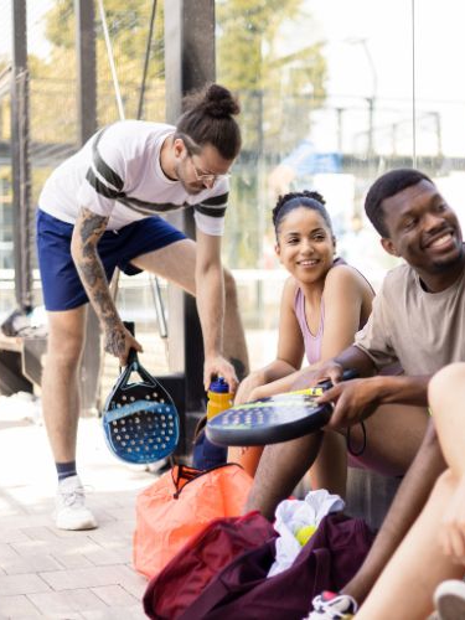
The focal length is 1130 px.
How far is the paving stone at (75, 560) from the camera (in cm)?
386.1
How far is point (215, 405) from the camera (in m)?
3.98
